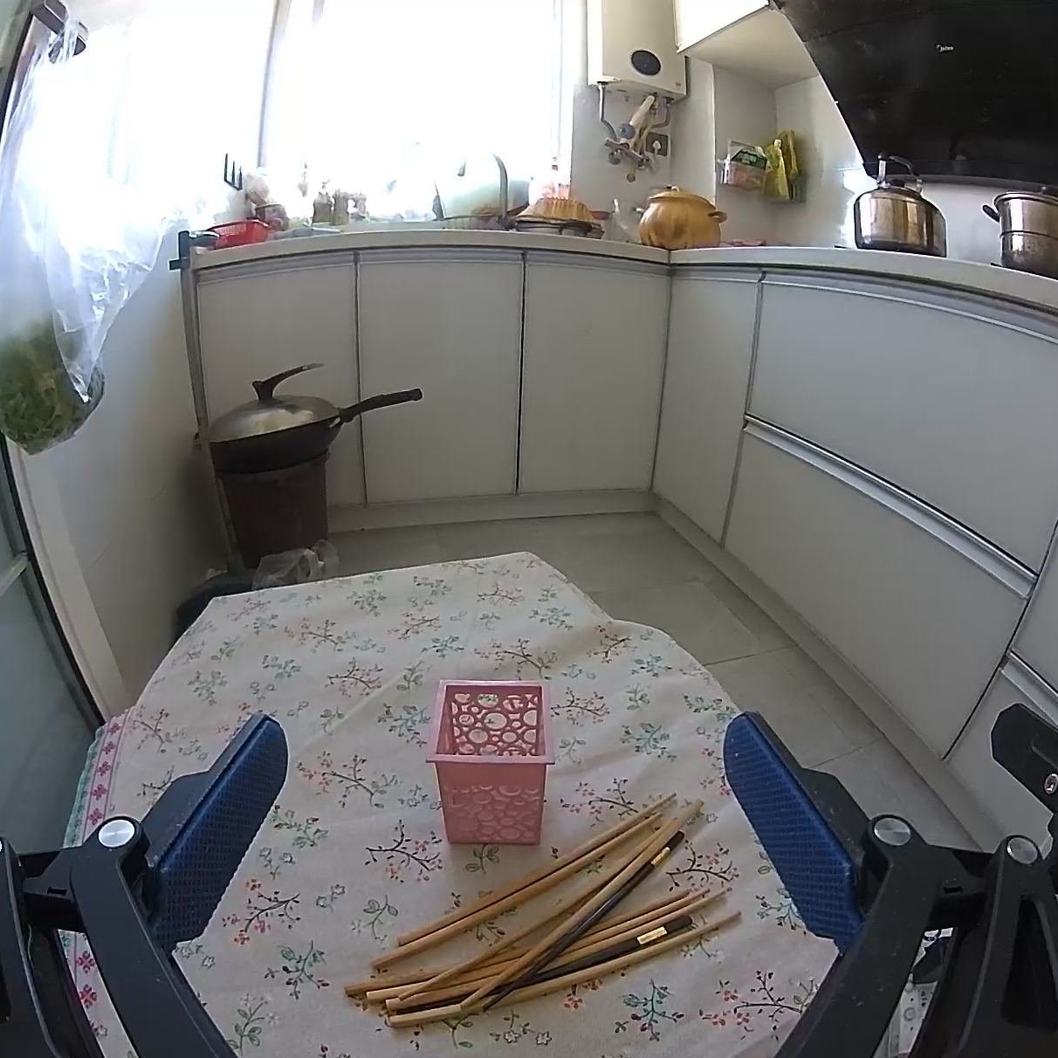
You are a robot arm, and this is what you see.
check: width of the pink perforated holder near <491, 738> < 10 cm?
Yes.

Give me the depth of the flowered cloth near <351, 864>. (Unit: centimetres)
33.2

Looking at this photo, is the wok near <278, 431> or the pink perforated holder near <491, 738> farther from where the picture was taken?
wok

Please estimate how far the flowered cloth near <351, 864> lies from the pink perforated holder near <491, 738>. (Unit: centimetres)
14.2

